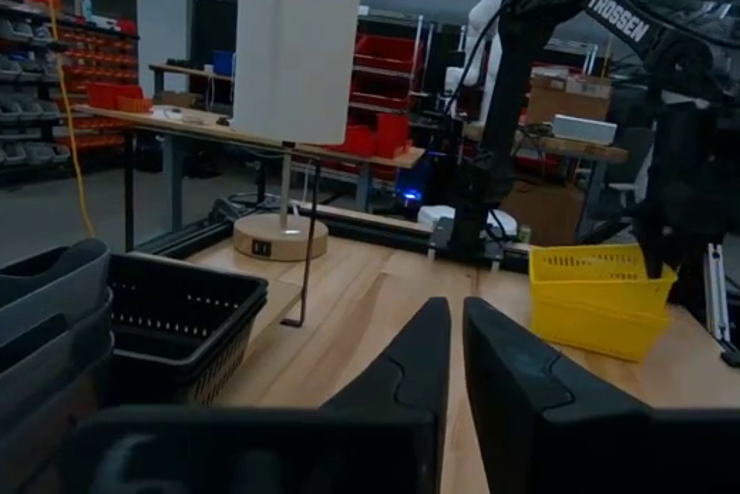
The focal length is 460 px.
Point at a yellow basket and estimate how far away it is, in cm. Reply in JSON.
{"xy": [602, 291], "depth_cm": 52.2}
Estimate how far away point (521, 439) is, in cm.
6.8
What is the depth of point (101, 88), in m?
2.702
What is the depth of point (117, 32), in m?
4.207
